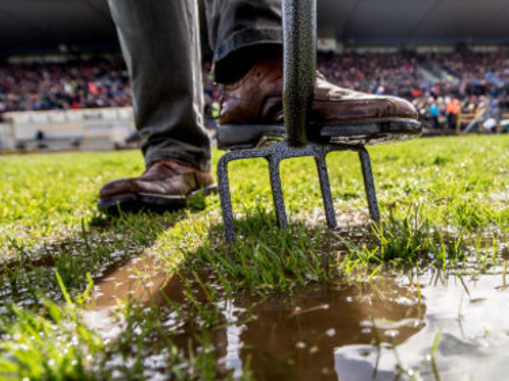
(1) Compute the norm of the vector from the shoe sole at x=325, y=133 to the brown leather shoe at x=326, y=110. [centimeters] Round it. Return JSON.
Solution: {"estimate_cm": 3}
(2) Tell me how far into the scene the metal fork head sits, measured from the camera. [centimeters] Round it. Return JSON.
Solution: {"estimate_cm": 77}
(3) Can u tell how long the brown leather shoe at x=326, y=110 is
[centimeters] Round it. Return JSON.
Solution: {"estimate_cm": 26}
